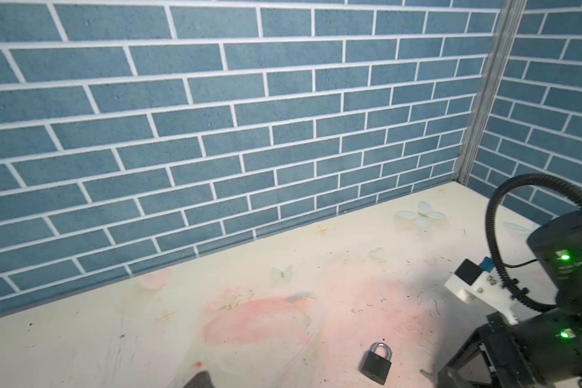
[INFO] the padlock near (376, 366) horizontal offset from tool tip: 7.3 centimetres to the right
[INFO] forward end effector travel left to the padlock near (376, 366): 17.2 centimetres
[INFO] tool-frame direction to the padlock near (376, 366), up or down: down
